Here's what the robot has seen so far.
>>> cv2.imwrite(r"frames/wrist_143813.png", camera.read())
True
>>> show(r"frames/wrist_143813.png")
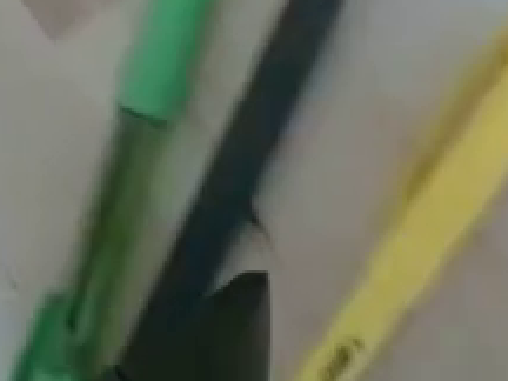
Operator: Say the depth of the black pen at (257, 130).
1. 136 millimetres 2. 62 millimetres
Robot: 1
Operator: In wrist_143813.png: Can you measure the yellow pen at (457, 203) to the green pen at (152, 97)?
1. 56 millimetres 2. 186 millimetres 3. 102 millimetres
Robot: 1
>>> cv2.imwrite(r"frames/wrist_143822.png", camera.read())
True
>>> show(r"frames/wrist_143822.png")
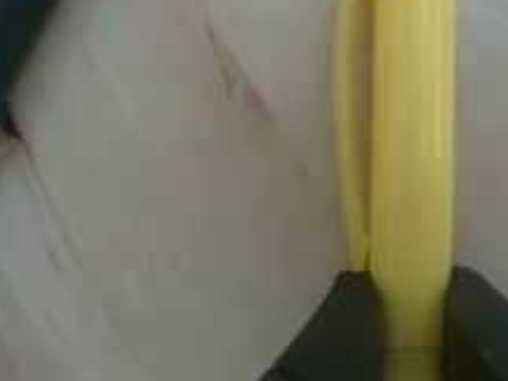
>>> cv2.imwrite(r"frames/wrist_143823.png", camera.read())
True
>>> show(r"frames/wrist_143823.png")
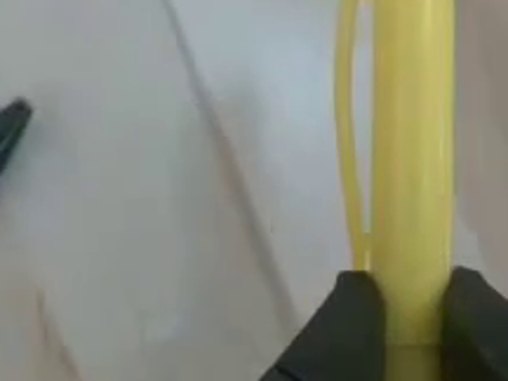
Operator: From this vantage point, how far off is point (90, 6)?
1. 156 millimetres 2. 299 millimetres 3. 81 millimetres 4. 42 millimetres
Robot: 1
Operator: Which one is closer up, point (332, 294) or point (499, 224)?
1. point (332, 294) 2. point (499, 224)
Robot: 1
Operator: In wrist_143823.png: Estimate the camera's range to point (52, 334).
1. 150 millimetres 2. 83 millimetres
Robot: 1
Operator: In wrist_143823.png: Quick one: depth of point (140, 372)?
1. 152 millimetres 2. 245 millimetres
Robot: 1
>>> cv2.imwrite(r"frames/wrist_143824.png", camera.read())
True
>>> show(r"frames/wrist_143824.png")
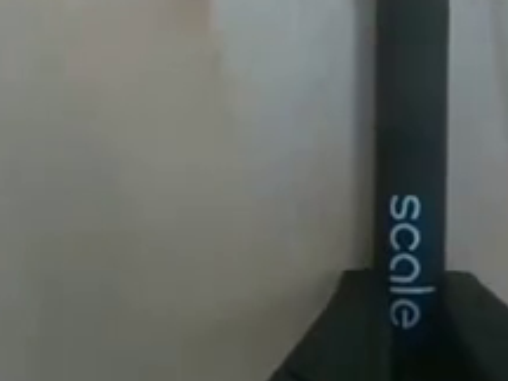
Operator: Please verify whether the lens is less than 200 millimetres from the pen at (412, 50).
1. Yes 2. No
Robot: 1
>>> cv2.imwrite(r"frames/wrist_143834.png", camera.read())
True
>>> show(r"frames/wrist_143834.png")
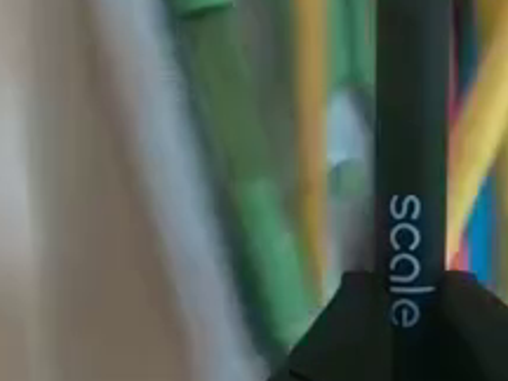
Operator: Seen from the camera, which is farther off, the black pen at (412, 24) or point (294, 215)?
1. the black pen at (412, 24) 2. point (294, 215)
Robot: 2
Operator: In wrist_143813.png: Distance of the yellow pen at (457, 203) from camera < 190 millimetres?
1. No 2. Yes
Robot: 2
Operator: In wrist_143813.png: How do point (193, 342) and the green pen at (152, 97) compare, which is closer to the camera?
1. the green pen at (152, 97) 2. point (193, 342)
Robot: 2
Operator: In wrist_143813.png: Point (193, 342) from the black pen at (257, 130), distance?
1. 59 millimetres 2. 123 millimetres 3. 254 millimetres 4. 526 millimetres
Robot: 1
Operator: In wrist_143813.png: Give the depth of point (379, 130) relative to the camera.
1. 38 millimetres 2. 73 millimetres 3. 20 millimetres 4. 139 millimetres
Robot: 4
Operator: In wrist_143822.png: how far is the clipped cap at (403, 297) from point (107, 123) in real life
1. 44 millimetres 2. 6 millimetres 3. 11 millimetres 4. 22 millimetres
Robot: 1
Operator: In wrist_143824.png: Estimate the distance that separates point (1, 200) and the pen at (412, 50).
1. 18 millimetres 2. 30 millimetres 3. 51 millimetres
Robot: 3
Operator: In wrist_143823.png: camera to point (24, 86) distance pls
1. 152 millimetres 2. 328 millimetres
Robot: 1
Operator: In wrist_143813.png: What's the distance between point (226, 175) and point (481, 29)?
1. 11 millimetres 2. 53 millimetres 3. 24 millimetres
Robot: 2
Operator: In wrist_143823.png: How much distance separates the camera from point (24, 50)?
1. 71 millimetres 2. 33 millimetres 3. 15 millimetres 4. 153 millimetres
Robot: 4
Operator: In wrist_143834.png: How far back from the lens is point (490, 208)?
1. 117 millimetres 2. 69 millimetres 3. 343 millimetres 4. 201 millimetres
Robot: 4
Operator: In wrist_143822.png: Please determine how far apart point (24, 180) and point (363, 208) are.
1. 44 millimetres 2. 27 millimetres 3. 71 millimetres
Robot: 1
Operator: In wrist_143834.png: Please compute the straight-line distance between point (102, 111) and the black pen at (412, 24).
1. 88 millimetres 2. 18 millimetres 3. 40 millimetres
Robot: 1
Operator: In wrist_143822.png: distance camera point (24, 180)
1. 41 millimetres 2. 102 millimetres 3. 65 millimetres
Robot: 2
